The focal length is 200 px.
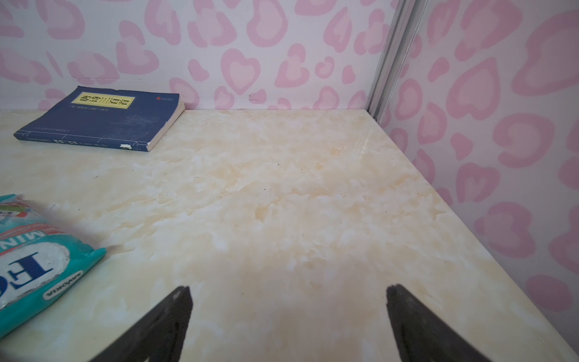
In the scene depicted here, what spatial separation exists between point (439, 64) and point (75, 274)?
513 mm

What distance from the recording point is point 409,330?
0.077 meters

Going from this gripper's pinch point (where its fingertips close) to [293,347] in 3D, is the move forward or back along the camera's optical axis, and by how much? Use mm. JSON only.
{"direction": "forward", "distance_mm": 56}

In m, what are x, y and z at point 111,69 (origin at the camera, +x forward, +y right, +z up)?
(0.356, -0.310, 0.186)

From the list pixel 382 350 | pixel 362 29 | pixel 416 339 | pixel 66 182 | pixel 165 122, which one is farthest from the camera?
pixel 362 29

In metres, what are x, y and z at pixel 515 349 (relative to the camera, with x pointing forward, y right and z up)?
(0.159, 0.180, -0.124)

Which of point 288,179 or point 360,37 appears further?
point 360,37

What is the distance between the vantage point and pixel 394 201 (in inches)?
10.26

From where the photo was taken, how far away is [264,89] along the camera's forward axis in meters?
0.419

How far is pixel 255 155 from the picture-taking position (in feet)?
0.996

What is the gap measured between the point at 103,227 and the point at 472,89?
482mm

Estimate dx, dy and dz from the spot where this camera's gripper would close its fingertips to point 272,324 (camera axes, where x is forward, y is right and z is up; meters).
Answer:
(0.065, -0.011, -0.054)

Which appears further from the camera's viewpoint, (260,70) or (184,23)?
(260,70)

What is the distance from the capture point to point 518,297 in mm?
188

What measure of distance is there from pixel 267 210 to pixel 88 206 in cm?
19.4

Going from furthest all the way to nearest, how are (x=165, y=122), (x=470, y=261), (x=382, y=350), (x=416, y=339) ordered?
(x=165, y=122) > (x=470, y=261) > (x=382, y=350) > (x=416, y=339)

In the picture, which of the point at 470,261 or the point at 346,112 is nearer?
the point at 470,261

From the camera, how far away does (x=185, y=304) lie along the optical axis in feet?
0.294

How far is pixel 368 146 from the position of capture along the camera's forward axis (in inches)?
13.43

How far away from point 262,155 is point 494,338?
11.57 inches

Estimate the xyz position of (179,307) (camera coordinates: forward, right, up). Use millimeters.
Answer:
(85, -45, -49)

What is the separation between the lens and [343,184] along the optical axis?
274mm

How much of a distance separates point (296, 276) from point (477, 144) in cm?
30.4

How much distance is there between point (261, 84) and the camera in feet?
1.347

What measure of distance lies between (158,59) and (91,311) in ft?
1.202

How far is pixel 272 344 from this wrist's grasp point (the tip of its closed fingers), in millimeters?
85

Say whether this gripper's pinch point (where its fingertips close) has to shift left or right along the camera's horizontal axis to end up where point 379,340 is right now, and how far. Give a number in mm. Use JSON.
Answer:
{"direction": "right", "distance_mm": 72}
